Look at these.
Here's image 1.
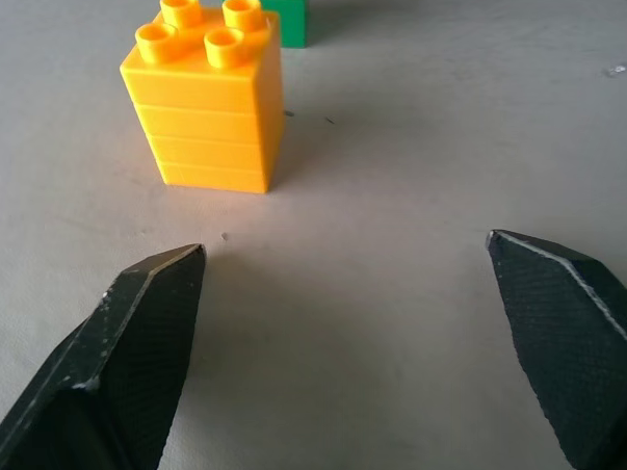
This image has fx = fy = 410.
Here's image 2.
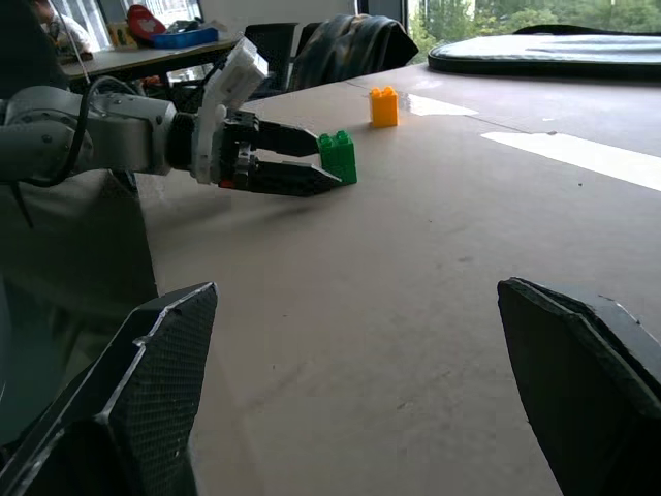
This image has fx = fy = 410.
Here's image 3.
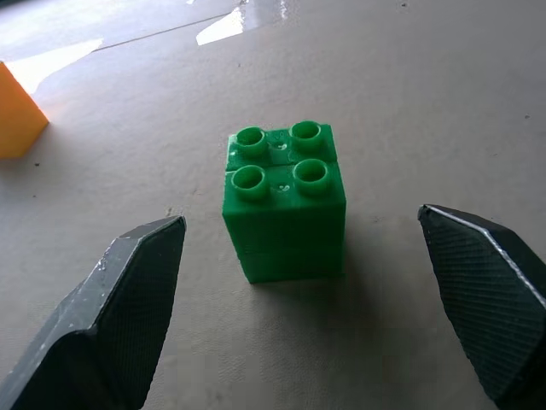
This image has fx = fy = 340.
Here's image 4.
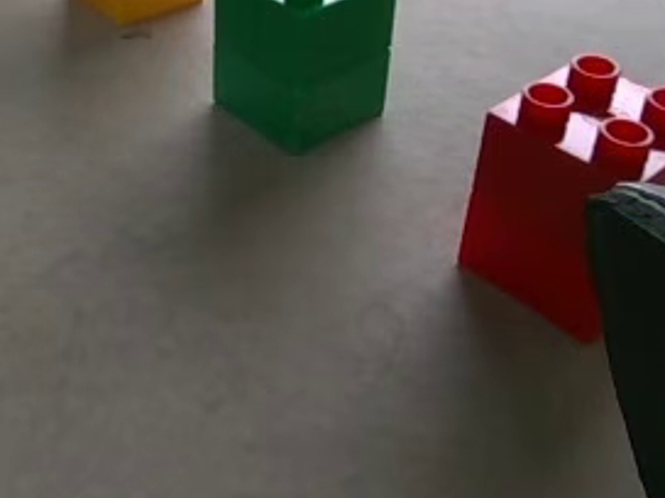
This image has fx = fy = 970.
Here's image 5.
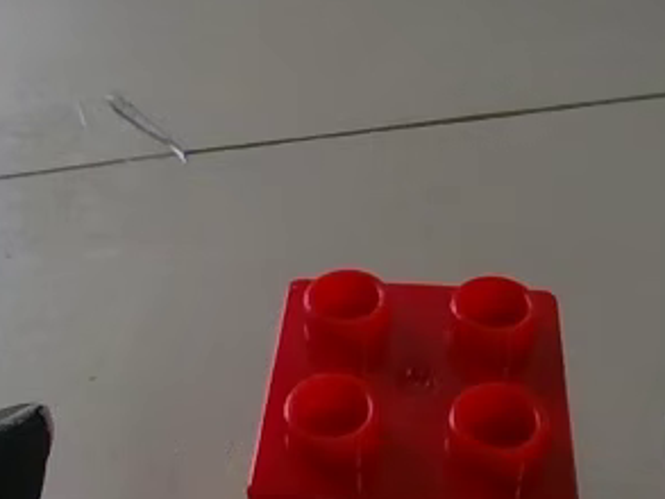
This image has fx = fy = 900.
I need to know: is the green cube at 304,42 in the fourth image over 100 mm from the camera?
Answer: yes
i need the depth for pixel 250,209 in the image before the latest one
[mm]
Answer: about 223 mm
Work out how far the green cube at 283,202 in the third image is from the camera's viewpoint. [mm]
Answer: about 92 mm
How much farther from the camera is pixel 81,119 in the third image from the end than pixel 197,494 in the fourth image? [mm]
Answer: 44 mm
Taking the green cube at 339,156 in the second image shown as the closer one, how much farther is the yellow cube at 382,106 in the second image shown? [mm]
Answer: about 138 mm
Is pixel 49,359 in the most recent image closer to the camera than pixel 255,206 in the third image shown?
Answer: no
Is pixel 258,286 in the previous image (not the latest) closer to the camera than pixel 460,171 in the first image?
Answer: no
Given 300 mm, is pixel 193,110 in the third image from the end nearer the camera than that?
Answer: yes
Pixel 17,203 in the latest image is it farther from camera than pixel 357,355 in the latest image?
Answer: yes
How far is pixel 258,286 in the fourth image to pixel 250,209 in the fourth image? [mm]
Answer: about 25 mm
